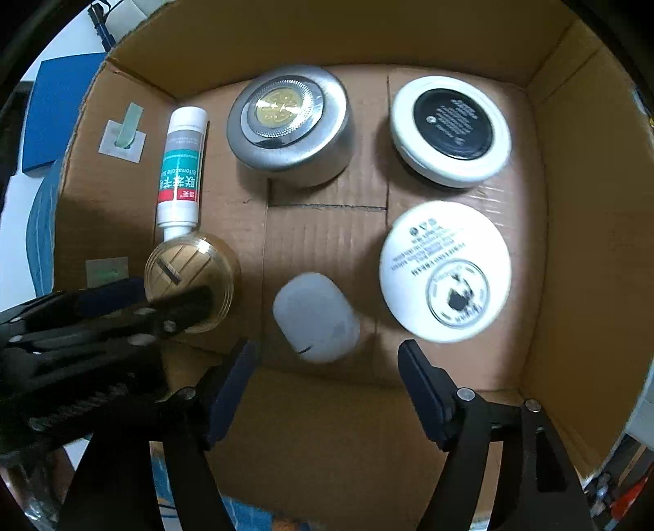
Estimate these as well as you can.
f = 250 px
**Question:** Estimate, in the real 3D scene, the distance from the spot at pixel <339, 192> to the white printed lid at <446, 270>.
**Answer:** Approximately 8.1 centimetres

**Question:** What is the distance between the camera and the white printed lid at <446, 270>?
**Answer:** Approximately 10.2 centimetres

**Question:** Under 7 centimetres from the camera, the spot at pixel <132, 297>? Write 1 for yes and 0 for no.
**Answer:** 0

**Question:** Give me the range from the camera to the small white rounded case at <315, 317>.
**Answer:** Approximately 13.7 centimetres

**Question:** What is the distance between the camera and the silver round tin at <286, 123>?
**Answer:** Approximately 10.2 centimetres

**Question:** Which is nearer to the camera, would you say: the black label at <450, 127> or the gold jar at <196, 262>?
**Answer:** The black label

